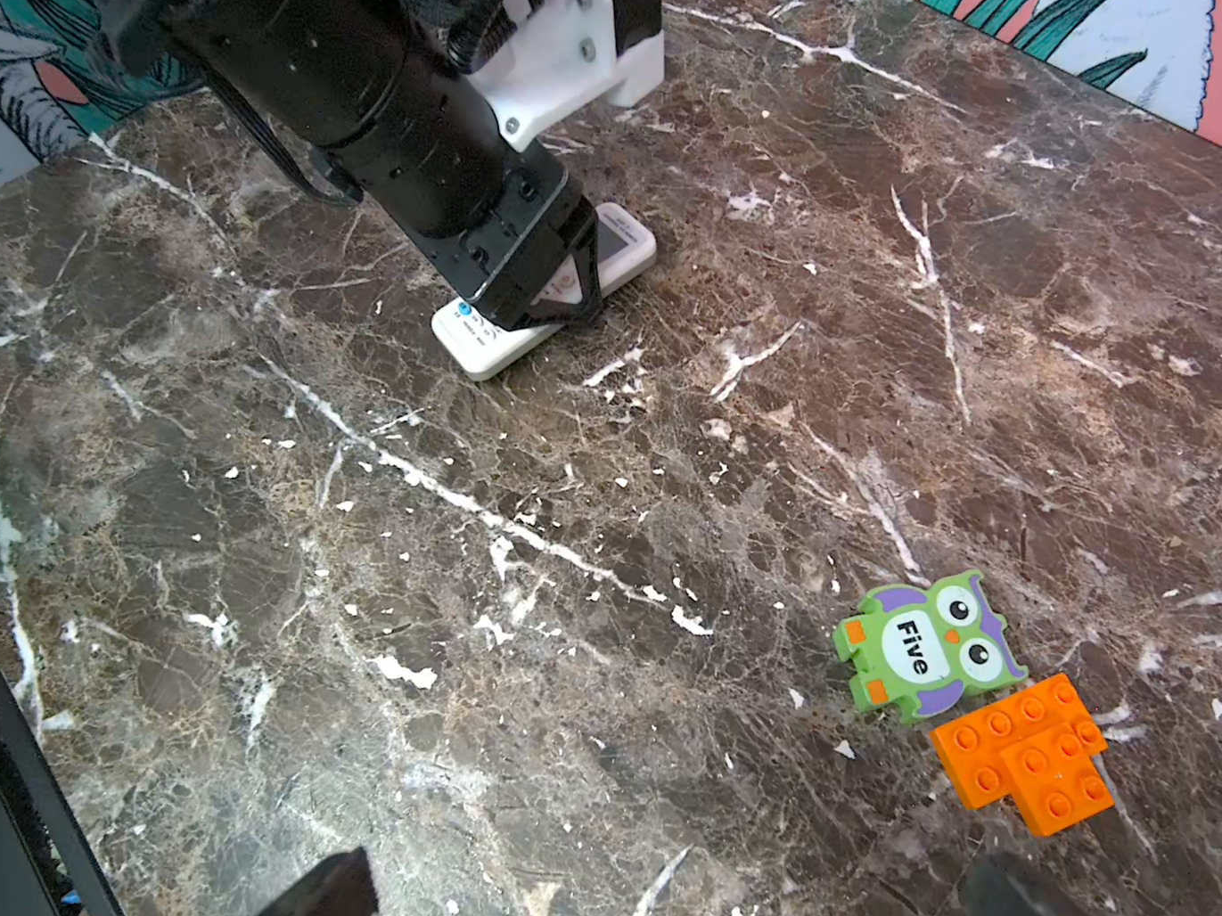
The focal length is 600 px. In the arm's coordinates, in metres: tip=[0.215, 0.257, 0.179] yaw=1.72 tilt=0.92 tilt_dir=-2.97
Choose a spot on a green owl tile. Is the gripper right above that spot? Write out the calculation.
Green owl tile: at (923, 652)
Where the gripper would land: (673, 869)
Error right in the picture ≈ 0.108 m
Error up in the picture ≈ 0.076 m
Picture right, in the arm's axes = (cos(yaw), sin(yaw)) = (cos(1.72), sin(1.72)) = (-0.149, 0.989)
Picture up, in the arm's axes = (-sin(yaw), cos(yaw)) = (-0.989, -0.149)
Move = error right × picture right + error up × picture up = 0.108 × (-0.149, 0.989) + 0.076 × (-0.989, -0.149) = (-0.091, 0.095) m
Target = tip + move = (0.215, 0.257) + (-0.091, 0.095) = (0.124, 0.352) m
Length of the move = √((-0.091)² + 0.095²) = 0.132 m
Lined up (within 0.02 m)? 0.132 ≥ 0.02, so no
